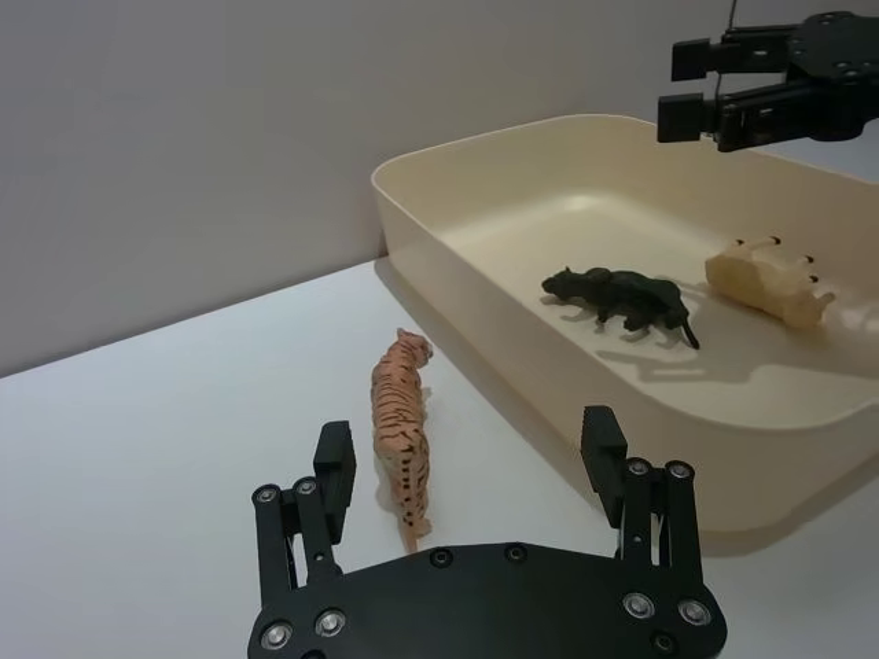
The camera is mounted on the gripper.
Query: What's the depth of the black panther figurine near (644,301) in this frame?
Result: 34.4 centimetres
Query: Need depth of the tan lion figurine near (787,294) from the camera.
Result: 32.8 centimetres
